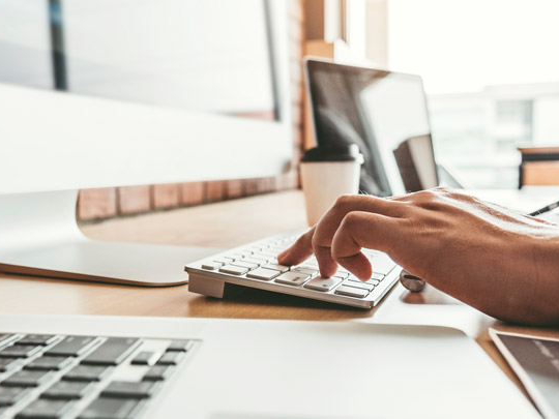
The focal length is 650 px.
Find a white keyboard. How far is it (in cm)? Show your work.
Pixel: (290, 277)
Opposite edges: (184, 267), (395, 281)
Apparent span = sqrt((395 - 184)^2 + (281 - 267)^2) = 211 px
Physical span: about 13.5 cm
Depth = focal length * physical span / apparent span = 650 * 13.5 / 211 = 41.6 cm
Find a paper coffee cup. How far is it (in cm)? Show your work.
Pixel: (328, 177)
Opposite edges: (306, 222), (352, 144)
Apparent span = sqrt((352 - 306)^2 + (222 - 144)^2) = 91 px
Physical span: about 9.7 cm
Depth = focal length * physical span / apparent span = 650 * 9.7 / 91 = 69.3 cm
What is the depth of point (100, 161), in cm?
46.6
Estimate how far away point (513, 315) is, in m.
0.37
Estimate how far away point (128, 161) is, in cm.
49.4
